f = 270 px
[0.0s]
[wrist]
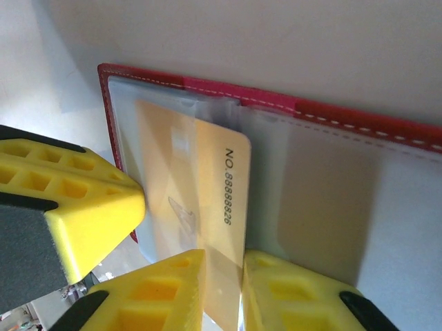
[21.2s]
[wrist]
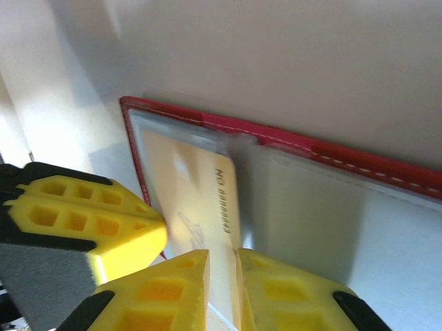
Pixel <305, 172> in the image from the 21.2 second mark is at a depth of seven centimetres.
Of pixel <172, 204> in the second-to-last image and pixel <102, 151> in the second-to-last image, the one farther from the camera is pixel <102, 151> in the second-to-last image.
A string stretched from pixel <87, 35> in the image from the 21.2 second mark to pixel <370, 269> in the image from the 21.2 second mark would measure seventeen centimetres.
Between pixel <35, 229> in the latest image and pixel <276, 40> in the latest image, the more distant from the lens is pixel <35, 229> in the latest image.
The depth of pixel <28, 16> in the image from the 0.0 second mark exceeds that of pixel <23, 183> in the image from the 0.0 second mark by nine centimetres.
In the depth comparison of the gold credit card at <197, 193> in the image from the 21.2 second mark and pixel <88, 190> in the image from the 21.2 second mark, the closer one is the gold credit card at <197, 193> in the image from the 21.2 second mark.
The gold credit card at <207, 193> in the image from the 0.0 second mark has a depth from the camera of nine centimetres.
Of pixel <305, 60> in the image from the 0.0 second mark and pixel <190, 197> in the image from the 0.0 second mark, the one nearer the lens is pixel <305, 60> in the image from the 0.0 second mark.
